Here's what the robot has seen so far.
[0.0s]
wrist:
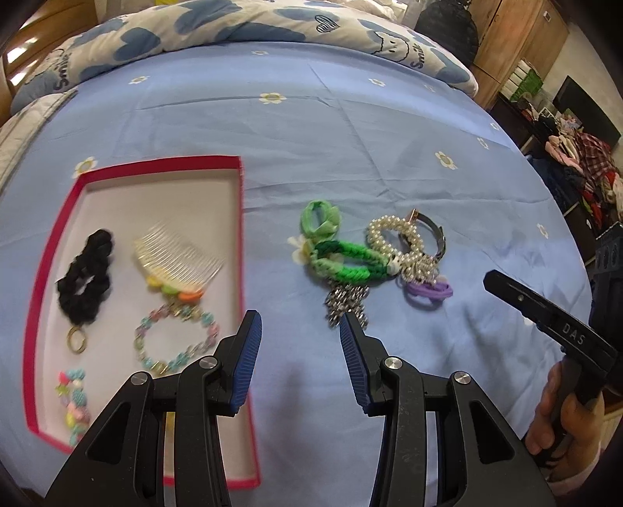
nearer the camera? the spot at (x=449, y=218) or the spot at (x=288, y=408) spot at (x=288, y=408)
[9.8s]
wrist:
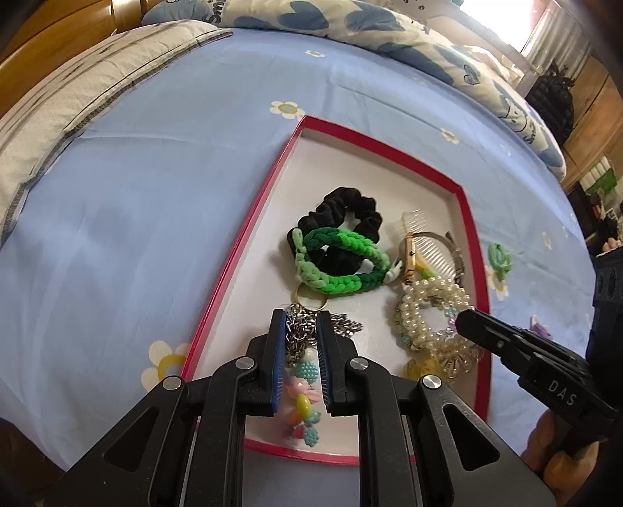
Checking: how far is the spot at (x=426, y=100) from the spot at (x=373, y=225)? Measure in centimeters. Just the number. 47.0
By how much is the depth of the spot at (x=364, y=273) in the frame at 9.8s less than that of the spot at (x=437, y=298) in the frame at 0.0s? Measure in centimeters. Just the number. 4.7
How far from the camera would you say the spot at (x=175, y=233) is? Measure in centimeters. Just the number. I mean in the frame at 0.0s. 20.0
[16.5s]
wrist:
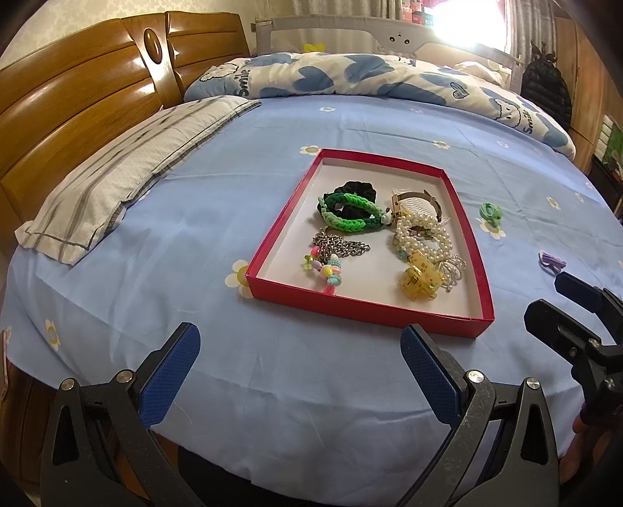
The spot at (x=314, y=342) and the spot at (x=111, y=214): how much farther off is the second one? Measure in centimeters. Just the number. 11.9
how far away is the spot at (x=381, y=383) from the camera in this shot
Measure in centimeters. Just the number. 14.8
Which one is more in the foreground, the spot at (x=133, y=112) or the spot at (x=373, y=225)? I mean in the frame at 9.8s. spot at (x=373, y=225)
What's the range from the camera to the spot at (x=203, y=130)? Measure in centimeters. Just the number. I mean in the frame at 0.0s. 27.6
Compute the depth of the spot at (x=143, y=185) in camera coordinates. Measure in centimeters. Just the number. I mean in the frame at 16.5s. 36.1
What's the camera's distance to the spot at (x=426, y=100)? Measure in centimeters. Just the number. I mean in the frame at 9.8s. 41.4
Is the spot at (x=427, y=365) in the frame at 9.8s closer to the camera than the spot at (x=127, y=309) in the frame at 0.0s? yes
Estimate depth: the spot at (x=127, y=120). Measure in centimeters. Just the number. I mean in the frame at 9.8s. 21.0
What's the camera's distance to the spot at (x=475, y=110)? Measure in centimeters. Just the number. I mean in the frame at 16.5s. 63.2
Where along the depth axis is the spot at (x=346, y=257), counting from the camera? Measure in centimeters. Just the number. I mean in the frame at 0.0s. 21.5
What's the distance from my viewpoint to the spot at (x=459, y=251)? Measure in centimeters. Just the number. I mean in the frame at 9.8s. 17.4
